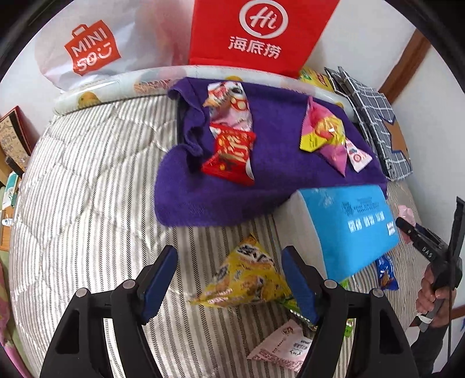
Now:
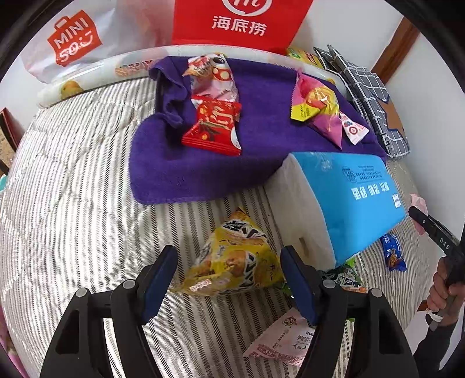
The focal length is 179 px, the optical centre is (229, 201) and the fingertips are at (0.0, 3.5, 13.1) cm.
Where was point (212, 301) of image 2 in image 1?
[224, 312]
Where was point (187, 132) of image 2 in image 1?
[207, 162]
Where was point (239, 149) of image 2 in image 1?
[252, 179]
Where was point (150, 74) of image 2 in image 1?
[168, 94]
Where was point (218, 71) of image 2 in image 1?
[236, 101]
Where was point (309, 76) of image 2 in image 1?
[319, 104]
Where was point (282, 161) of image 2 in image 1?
[290, 195]
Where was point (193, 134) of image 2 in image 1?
[212, 164]
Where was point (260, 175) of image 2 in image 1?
[270, 204]
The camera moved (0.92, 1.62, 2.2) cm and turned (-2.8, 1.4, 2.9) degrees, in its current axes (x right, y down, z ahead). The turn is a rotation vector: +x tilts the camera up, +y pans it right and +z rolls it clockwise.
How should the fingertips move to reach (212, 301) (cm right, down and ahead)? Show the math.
Match in image 1: (224, 312)
Lens distortion: too large to triangulate
Estimated depth ≈ 12.0 cm
Right of the camera ≈ -1.3 cm
Down from the camera ≈ 7.6 cm
Offset = (right, down, depth) - fingertips = (-1.3, 7.6, 12.0) - (0.0, 3.5, 13.1) = (-1.3, 4.1, -1.1) cm
Between the fingers? no
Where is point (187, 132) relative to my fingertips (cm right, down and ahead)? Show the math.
Match in image 1: (207, 162)
Lens distortion: too large to triangulate
Estimated depth ≈ 15.0 cm
Right of the camera ≈ -3.8 cm
Down from the camera ≈ -6.2 cm
Offset = (right, down, depth) - fingertips = (-3.8, -6.2, 15.0) - (0.0, 3.5, 13.1) = (-3.8, -9.7, 1.9) cm
Between the fingers? no
